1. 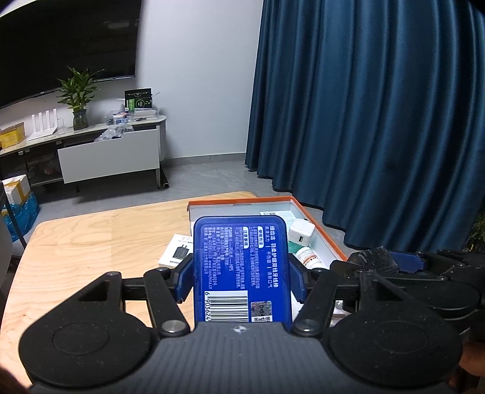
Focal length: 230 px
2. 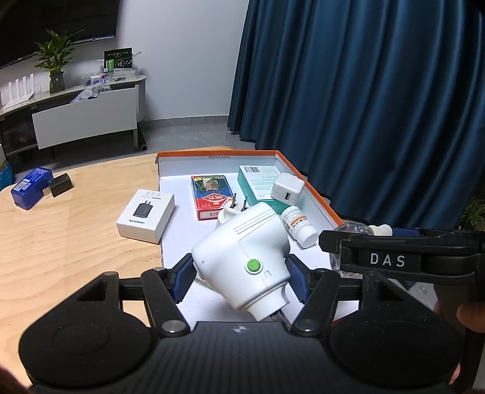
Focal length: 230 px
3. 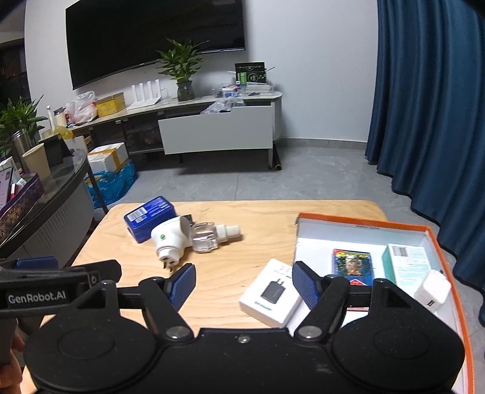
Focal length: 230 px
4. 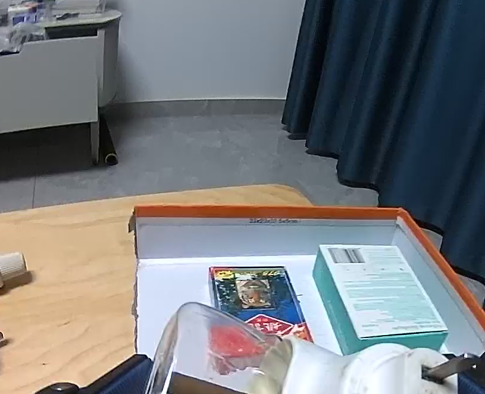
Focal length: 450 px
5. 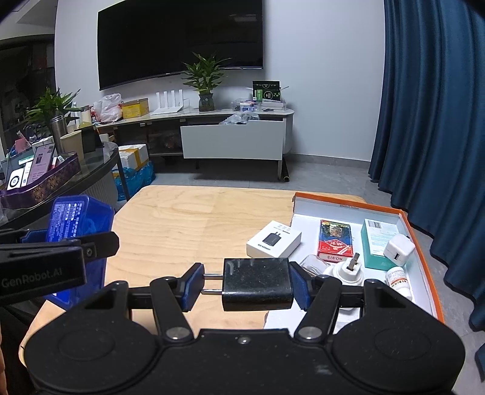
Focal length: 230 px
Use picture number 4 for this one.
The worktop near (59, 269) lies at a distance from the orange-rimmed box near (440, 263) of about 0.3 m.
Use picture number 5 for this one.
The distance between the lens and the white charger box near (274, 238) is 0.3 m.
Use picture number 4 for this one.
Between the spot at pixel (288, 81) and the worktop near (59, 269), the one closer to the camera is the worktop near (59, 269).
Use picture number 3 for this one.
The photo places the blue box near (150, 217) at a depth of 0.4 m.
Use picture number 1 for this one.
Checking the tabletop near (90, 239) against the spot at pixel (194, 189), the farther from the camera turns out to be the spot at pixel (194, 189).
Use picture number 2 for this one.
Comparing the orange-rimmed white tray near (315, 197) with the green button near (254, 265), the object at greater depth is the orange-rimmed white tray.
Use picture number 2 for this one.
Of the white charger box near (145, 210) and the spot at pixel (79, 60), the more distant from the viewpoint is the spot at pixel (79, 60).
